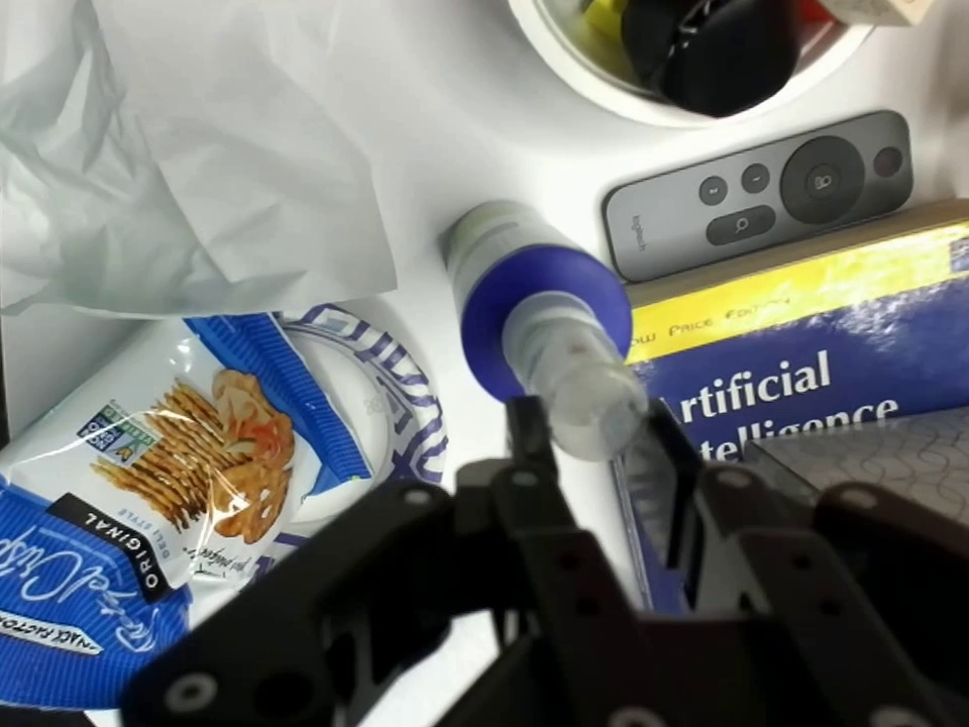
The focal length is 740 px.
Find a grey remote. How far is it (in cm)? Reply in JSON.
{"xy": [762, 197], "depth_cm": 33.5}
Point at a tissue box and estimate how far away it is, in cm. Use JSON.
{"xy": [939, 475], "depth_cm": 27.7}
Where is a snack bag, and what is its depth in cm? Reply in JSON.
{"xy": [131, 505], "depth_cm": 29.4}
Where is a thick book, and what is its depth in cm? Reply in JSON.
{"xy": [767, 368], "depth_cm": 32.2}
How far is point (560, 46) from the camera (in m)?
0.264
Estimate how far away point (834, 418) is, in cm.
33.2
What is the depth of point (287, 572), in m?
0.101
